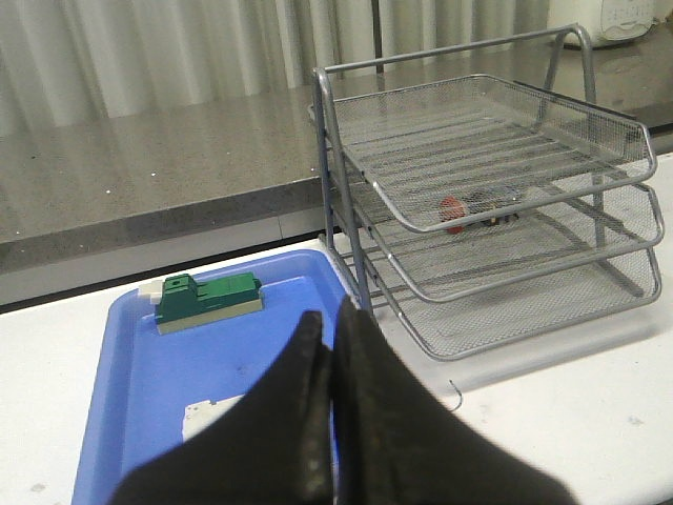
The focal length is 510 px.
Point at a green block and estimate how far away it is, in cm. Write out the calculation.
Position in the image: (190, 302)
Edges: (156, 307), (260, 284)
Apparent span = √((260 − 156)² + (307 − 284)²) = 107 px
True span ≈ 11.7 cm
Depth = focal length × true span / apparent span = 510 × 11.7 / 107 = 55.8 cm
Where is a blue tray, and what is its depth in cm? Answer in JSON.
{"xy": [153, 374], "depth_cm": 53.3}
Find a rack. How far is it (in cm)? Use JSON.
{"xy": [496, 194], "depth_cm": 46.2}
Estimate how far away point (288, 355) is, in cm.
9.8
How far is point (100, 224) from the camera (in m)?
0.666
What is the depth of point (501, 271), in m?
0.599
